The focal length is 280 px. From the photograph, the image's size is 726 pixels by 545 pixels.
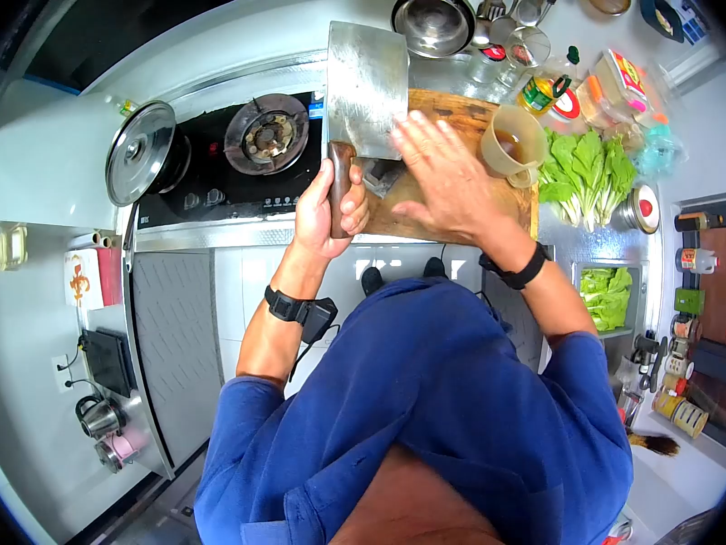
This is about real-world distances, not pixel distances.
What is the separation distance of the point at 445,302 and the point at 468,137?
45.9 centimetres

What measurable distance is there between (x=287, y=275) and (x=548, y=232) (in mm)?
702

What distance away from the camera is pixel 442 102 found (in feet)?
2.017

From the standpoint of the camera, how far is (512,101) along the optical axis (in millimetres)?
638

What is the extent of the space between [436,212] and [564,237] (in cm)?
57.3

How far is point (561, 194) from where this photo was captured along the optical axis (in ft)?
1.967

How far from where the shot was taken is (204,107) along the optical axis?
0.700 metres

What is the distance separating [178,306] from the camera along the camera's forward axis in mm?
1179

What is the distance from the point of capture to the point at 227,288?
1.599 metres

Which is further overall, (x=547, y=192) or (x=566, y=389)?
(x=547, y=192)

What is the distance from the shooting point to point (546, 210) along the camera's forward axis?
654 millimetres

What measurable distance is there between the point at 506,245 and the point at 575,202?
533mm

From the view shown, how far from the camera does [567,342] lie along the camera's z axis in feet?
0.927

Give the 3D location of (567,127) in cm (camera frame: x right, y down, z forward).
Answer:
(65.1, -45.6, 61.4)

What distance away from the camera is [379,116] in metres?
0.314

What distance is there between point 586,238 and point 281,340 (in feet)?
2.752

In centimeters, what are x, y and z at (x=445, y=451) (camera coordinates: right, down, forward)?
(5.7, 12.4, 15.8)

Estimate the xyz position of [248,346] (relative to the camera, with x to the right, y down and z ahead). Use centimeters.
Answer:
(-16.7, 10.8, 37.3)

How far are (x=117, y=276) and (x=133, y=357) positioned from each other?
1.059 feet
